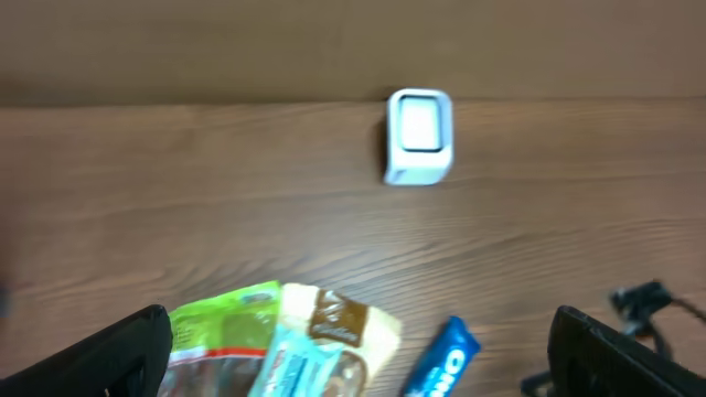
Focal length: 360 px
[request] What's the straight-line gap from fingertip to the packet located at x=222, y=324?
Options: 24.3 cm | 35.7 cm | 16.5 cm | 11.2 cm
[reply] 35.7 cm
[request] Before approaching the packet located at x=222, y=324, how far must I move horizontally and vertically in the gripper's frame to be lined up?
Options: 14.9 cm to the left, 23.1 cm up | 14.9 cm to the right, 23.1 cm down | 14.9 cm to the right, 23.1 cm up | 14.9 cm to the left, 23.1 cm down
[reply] 14.9 cm to the left, 23.1 cm down
